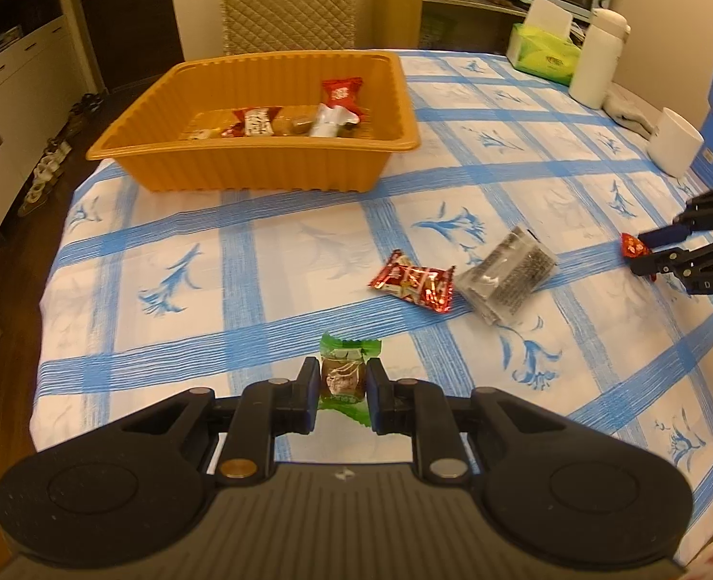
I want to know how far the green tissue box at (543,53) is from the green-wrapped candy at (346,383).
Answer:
659 mm
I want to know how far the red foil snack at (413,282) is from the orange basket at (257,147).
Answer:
139 mm
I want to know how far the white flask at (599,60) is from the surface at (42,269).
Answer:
1981 mm
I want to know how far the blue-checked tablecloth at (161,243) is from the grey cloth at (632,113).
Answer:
703 mm
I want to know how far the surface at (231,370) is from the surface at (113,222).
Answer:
197 mm
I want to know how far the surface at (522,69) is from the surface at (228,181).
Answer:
568 mm
